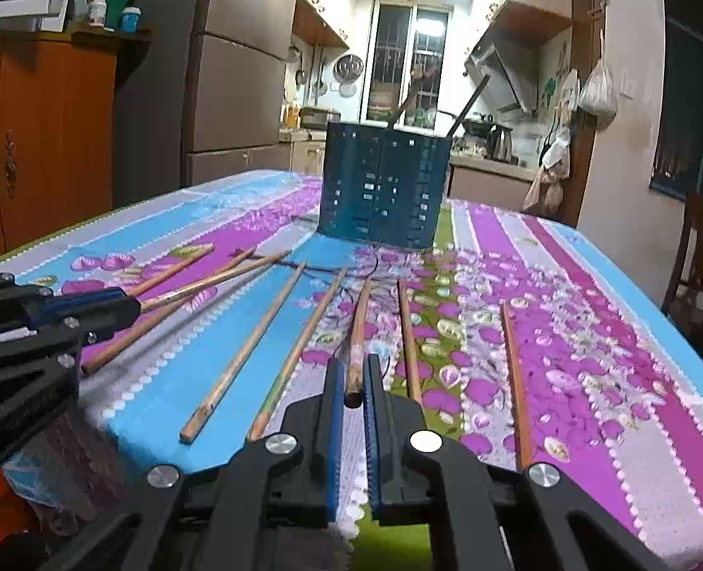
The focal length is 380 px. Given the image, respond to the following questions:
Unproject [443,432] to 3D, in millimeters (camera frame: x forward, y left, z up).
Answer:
(189, -49, -79)

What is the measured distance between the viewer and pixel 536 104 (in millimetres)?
2029

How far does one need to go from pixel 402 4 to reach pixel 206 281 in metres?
3.893

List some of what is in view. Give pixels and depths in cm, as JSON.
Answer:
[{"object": "flowery cloth", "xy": [628, 365], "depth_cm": 25.8}]

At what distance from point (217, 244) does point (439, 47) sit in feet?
12.187

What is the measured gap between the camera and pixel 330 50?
125.51 inches

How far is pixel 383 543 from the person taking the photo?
0.419 feet

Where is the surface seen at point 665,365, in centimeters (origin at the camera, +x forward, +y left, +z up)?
(25.9, -29.4, -7.7)

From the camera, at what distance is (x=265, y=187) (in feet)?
2.326

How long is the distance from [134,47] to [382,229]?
102.9cm

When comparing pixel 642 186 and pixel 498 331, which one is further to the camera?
pixel 642 186

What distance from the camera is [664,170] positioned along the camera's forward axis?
129.1cm

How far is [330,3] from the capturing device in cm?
227.6

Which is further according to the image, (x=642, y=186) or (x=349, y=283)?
(x=642, y=186)

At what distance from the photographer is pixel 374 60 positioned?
327.5 centimetres

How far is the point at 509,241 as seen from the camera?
56.1 centimetres

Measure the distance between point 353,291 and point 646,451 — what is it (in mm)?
270

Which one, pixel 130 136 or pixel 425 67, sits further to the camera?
pixel 425 67
